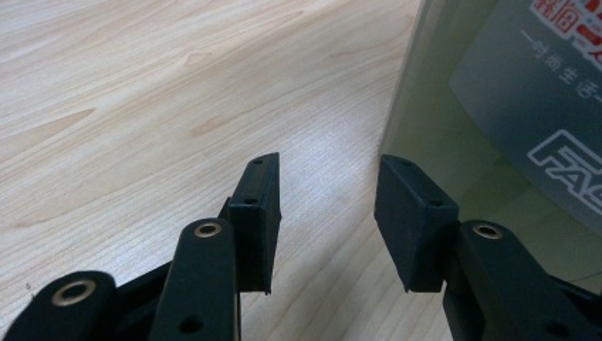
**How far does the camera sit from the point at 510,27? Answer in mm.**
75

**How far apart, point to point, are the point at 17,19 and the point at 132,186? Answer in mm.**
182

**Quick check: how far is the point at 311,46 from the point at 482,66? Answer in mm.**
166

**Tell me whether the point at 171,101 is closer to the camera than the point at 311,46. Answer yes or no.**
Yes

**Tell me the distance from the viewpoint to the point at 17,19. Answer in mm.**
225

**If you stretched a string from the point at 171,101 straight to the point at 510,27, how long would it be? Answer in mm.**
177

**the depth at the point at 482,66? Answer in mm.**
87

